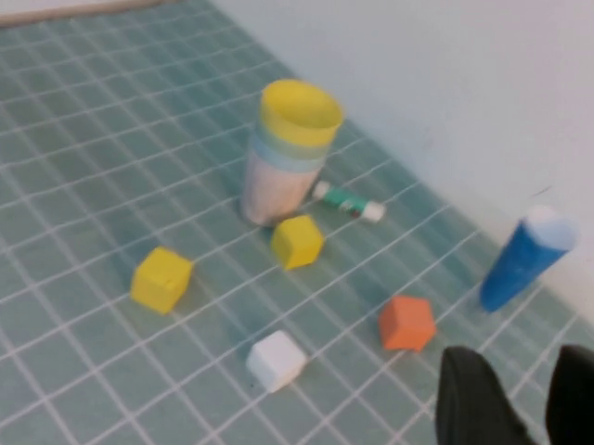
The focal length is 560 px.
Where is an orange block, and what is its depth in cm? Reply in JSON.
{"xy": [406, 324], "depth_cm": 50.2}
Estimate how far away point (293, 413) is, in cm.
45.2
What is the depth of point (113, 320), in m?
0.457
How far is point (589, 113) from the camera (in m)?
0.561
